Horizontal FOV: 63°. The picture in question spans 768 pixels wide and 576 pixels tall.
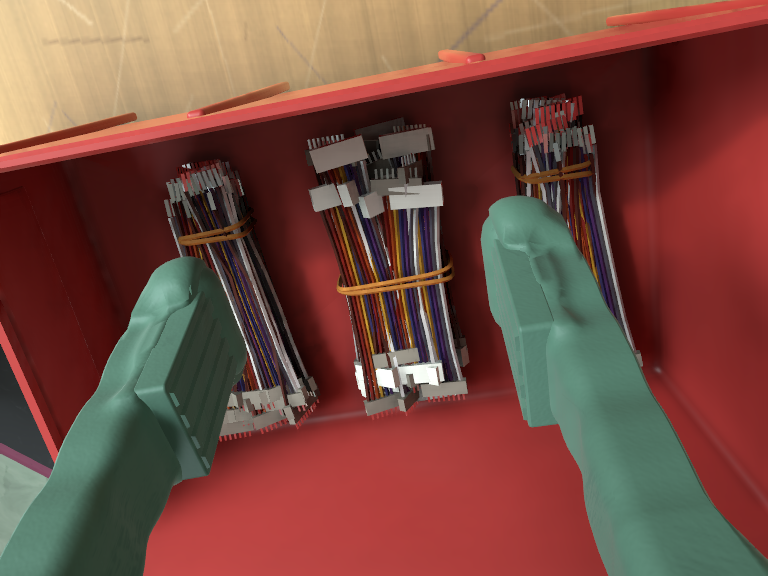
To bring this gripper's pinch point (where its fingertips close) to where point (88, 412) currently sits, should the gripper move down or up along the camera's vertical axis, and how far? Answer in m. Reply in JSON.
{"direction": "down", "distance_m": 0.019}

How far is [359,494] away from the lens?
0.234m

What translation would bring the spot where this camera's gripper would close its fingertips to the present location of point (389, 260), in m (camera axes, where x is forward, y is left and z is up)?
(0.095, -0.008, 0.011)

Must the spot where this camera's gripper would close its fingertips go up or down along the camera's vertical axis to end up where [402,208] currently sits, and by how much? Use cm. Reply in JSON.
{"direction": "up", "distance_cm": 2.9}

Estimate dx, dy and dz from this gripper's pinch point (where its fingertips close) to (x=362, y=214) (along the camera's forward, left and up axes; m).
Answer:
(0.089, 0.002, 0.027)

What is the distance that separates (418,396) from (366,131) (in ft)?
0.349

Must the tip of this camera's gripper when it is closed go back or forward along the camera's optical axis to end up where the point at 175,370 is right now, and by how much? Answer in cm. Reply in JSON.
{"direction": "back", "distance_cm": 2.9}

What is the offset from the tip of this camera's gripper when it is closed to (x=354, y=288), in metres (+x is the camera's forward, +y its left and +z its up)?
(0.098, 0.005, 0.001)

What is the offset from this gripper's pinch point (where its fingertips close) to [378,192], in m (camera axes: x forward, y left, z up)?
(0.085, -0.004, 0.034)

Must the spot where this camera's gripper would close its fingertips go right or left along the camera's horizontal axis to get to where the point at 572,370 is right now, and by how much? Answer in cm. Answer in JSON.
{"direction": "right", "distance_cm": 3.2}

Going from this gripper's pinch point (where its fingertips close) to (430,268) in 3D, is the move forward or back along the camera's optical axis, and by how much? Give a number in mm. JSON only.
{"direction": "forward", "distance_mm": 96}

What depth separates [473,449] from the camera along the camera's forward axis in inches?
9.68

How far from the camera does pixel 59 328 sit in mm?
225

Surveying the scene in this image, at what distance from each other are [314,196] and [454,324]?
7.4 cm

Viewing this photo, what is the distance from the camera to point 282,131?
9.37 inches

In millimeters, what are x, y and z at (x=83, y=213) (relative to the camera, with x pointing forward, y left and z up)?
(251, 120, 30)

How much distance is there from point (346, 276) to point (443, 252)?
0.037m

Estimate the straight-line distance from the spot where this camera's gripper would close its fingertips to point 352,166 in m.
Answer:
0.092

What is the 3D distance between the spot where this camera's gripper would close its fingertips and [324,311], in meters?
0.130

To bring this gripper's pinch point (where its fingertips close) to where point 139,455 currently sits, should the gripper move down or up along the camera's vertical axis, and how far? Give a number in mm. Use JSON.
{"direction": "down", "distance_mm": 25}
